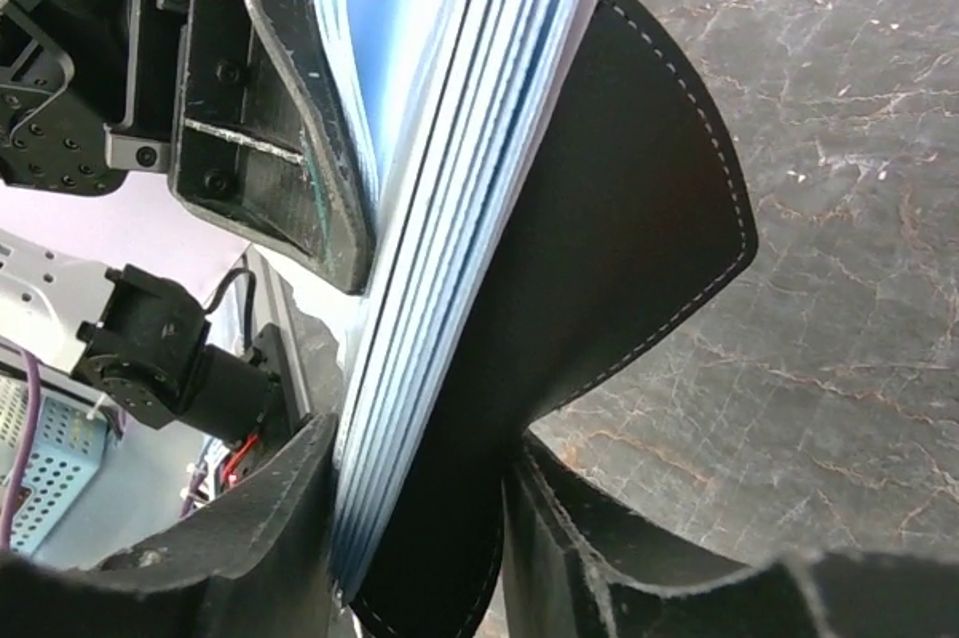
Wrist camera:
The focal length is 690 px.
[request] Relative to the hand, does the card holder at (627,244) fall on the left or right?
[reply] right
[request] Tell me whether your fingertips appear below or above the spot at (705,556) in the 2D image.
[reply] above
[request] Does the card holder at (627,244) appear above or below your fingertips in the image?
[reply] above
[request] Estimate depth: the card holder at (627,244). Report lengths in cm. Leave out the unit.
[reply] 11.5
